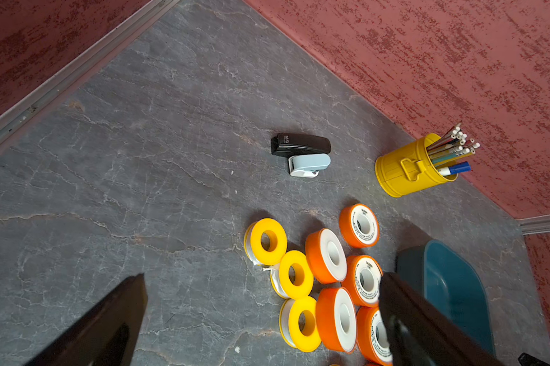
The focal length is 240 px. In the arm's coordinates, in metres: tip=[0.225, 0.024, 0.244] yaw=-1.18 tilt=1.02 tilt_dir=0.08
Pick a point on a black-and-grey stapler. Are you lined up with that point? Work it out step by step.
Black-and-grey stapler: pixel (302, 155)
Going straight down, the gripper lands at: (170, 283)
Gap right in the image ~ 0.189 m
Gap up in the image ~ 0.187 m
Image right, in the arm's axes = (cos(yaw), sin(yaw)) = (cos(-1.18), sin(-1.18)) = (0.381, -0.925)
Image up, in the arm's axes = (-sin(yaw), cos(yaw)) = (0.925, 0.381)
Move = gap right * image right + gap up * image up = 0.189 * (0.381, -0.925) + 0.187 * (0.925, 0.381) = (0.245, -0.104) m
Target = tip + move = (0.225, 0.024) + (0.245, -0.104) = (0.470, -0.080) m
Distance to move = sqrt(0.245**2 + (-0.104)**2) = 0.266 m
Lined up (within 0.02 m)? 0.266 >= 0.02, so no
